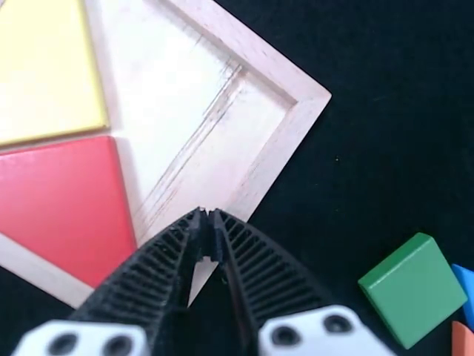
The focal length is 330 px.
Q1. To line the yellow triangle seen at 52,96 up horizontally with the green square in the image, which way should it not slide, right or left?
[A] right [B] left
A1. B

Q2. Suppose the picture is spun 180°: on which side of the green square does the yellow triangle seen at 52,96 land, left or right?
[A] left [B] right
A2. B

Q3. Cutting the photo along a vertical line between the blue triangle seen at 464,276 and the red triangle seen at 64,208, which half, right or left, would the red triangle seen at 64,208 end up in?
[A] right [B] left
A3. B

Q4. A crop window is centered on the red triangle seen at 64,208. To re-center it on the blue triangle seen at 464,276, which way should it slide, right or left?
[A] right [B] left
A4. A

